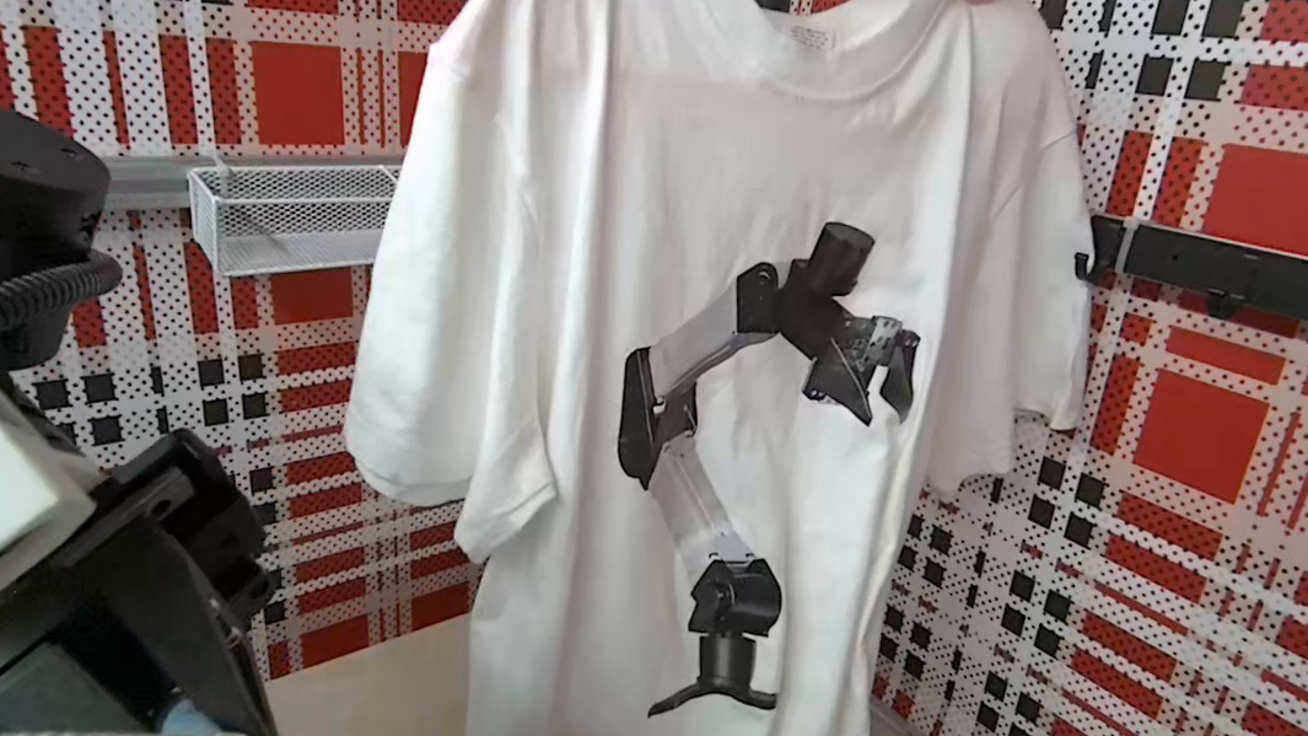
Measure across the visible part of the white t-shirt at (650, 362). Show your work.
Physical size ≈ 35.2 cm
Endpoints: (384, 233), (918, 492)
Size in pixels = √((918 - 384)² + (492 - 233)²) = 593 px
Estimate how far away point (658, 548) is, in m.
0.516
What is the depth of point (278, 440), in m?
0.746
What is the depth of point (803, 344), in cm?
51.4
